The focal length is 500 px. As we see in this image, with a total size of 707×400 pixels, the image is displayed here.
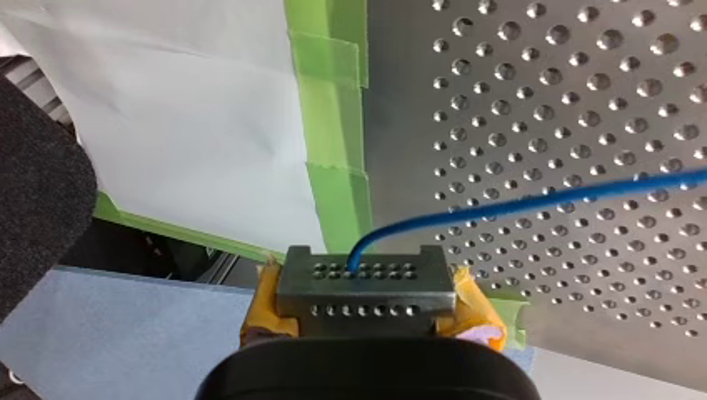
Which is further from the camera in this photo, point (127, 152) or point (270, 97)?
point (127, 152)

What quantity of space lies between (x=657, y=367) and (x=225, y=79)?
35.7 cm

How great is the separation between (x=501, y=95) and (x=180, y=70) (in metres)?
0.206

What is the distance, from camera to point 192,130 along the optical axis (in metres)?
0.370

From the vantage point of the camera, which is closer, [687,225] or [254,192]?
[687,225]

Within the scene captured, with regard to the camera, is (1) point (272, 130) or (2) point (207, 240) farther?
(2) point (207, 240)

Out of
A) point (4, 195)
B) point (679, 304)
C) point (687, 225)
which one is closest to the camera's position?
point (687, 225)

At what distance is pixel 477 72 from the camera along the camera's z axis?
24.1 centimetres

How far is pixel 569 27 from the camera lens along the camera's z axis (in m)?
0.211

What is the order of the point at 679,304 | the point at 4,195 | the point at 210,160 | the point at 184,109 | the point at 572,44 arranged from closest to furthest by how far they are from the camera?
1. the point at 572,44
2. the point at 679,304
3. the point at 184,109
4. the point at 210,160
5. the point at 4,195

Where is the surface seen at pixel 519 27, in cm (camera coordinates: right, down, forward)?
(7.1, -8.1, 21.8)

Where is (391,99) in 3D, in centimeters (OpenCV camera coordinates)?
(1.9, -6.2, 27.1)

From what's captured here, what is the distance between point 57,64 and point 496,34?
0.343 meters

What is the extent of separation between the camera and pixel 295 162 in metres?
0.343

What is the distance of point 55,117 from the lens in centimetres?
46.9

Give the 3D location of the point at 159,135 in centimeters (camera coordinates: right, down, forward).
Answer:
(-15.4, -6.1, 39.4)

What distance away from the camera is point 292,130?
0.321 m

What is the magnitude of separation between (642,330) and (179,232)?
0.402 m

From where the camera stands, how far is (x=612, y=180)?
25.8cm

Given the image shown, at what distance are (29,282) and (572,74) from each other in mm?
441

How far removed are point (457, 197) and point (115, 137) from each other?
295 millimetres

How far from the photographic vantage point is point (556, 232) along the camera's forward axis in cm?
30.1

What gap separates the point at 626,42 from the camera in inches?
8.14
